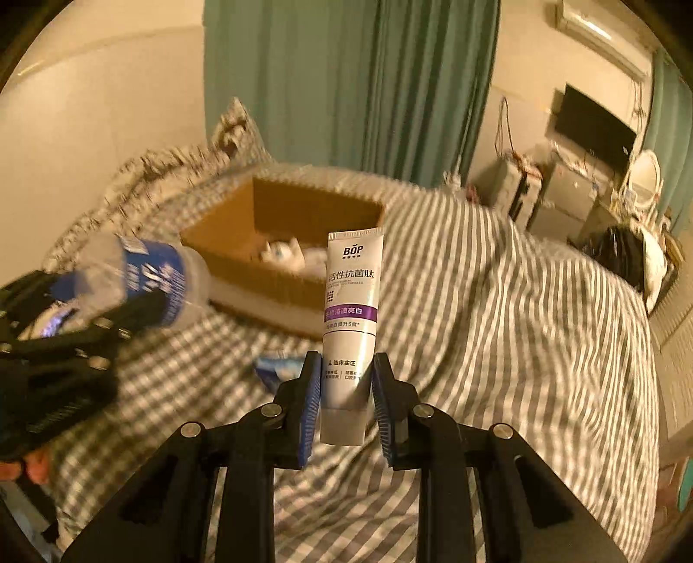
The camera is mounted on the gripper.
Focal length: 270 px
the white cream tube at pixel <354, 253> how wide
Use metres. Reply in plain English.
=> Edge to edge, the white cream tube at pixel <354, 253> spans 0.024 m.
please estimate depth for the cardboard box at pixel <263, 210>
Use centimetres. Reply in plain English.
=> Relative to the camera, the cardboard box at pixel <263, 210> sits at a depth of 42.1 cm.
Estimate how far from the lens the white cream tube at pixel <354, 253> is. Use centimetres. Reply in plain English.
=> The distance between the lens and the white cream tube at pixel <354, 253> is 13.1 cm.
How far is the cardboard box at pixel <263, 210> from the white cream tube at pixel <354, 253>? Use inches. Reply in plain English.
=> The distance separating the cardboard box at pixel <263, 210> and the white cream tube at pixel <354, 253> is roughly 13.5 in.
